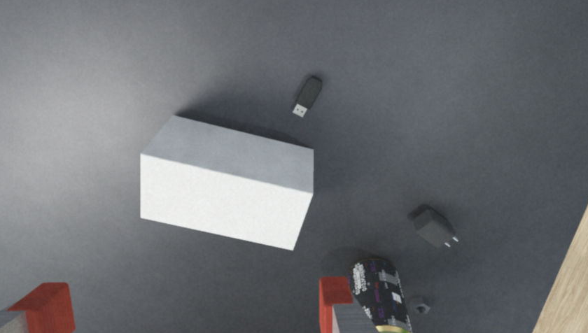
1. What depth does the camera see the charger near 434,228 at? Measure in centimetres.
41.9 centimeters
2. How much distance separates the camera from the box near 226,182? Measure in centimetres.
32.5 centimeters
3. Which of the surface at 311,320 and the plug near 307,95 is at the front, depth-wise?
The plug near 307,95
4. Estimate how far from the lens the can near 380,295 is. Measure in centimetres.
43.5 centimeters
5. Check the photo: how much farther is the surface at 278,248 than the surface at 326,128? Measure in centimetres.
10.7 centimeters
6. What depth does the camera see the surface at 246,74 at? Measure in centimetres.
35.4 centimeters
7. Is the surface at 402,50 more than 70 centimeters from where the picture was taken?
No
